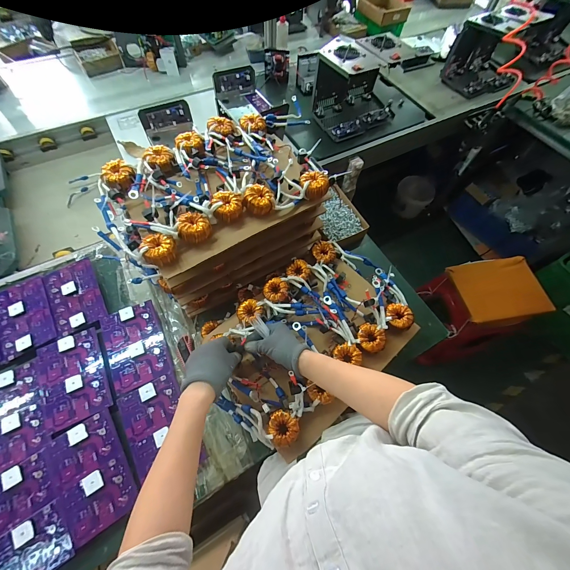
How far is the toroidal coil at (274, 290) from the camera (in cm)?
62.4
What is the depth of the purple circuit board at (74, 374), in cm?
61.2
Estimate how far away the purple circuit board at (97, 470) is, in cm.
53.4
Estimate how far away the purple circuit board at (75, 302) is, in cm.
69.9
